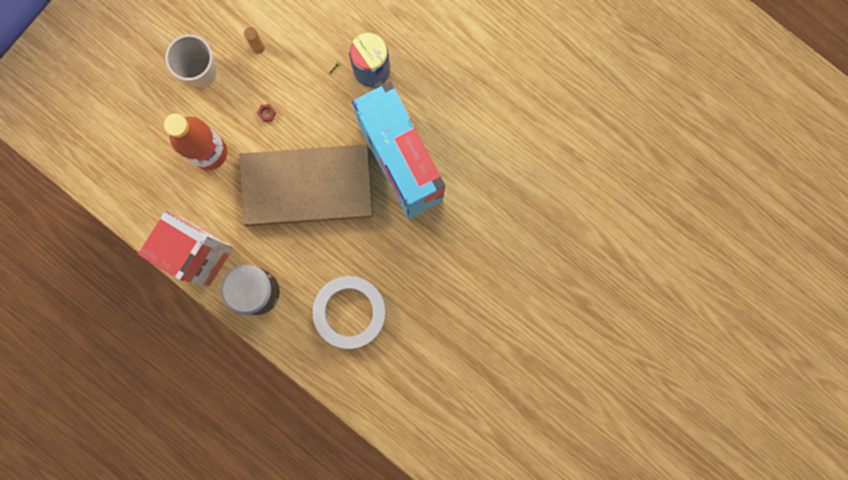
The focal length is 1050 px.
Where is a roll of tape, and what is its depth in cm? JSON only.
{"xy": [322, 307], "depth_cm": 164.0}
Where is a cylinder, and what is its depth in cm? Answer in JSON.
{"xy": [254, 40], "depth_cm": 162.2}
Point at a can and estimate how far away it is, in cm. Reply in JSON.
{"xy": [250, 290], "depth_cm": 155.6}
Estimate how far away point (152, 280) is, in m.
2.485
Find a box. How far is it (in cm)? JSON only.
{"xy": [185, 250], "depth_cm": 146.1}
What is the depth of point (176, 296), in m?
2.482
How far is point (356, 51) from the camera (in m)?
1.576
